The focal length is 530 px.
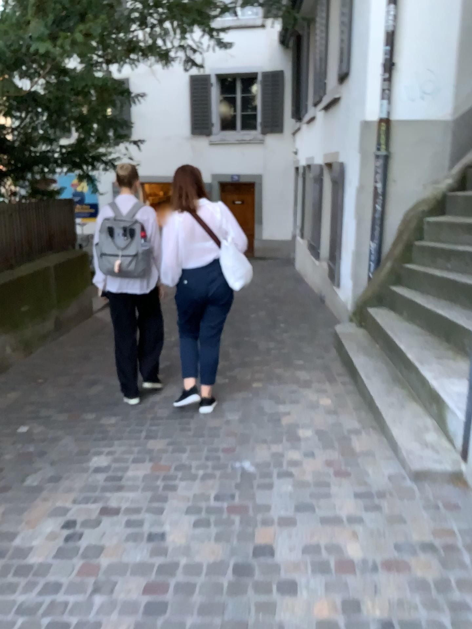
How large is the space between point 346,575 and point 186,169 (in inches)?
98.9

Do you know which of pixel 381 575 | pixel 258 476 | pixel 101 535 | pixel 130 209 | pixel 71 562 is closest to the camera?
pixel 381 575

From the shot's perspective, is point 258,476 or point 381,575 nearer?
point 381,575

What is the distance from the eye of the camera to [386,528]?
7.59 ft

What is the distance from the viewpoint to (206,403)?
374cm

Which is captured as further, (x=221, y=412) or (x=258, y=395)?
(x=258, y=395)

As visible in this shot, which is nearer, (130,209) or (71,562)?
(71,562)

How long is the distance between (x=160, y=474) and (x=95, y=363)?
2299 mm

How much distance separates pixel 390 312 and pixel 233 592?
3.38 m

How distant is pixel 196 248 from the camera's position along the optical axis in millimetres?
3436

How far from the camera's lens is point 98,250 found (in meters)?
3.71

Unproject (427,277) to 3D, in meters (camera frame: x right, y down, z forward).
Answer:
(1.70, -0.26, 4.69)

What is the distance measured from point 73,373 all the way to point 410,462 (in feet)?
9.98

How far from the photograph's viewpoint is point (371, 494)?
2588 mm

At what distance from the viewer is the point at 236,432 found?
3.38 m

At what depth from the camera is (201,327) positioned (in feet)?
12.0

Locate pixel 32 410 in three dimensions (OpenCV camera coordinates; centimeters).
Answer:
(-149, 75, 389)

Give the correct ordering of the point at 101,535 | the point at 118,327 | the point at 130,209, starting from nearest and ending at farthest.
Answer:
the point at 101,535 < the point at 130,209 < the point at 118,327

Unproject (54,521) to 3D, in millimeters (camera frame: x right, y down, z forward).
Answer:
(-848, 1000, 2486)

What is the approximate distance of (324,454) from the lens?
3.01m

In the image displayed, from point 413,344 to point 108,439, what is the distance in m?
2.28

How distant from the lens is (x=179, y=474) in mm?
2871

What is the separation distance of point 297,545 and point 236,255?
5.96 feet
